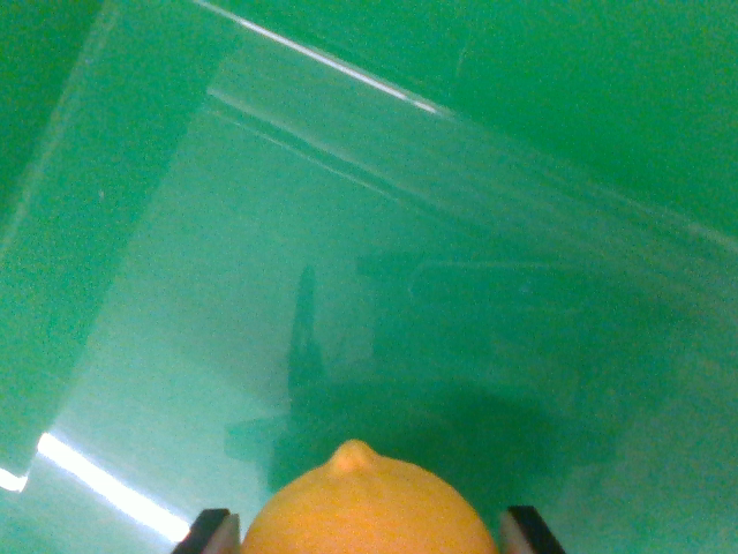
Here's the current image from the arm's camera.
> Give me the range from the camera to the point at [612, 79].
Its depth is about 5.2 in.
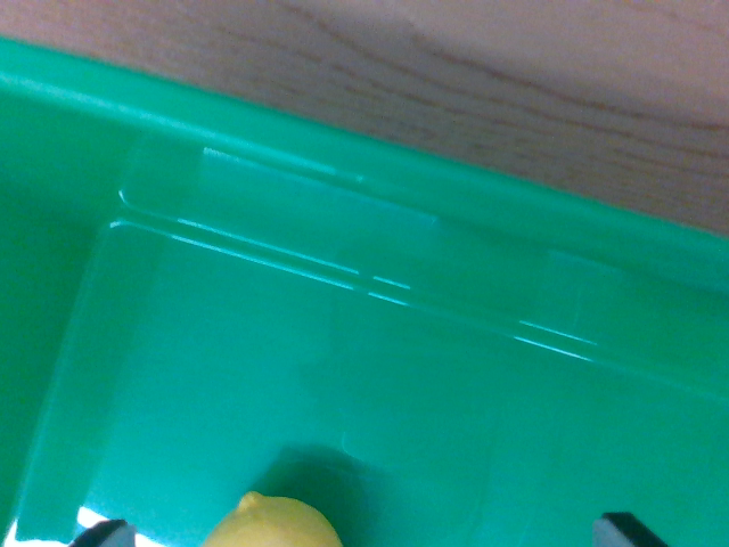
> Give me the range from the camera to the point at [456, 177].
Its depth is about 5.7 in.
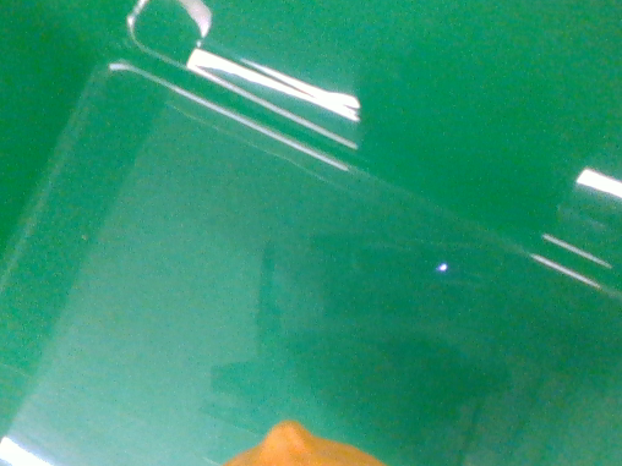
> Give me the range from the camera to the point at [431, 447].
Its depth is about 8.2 in.
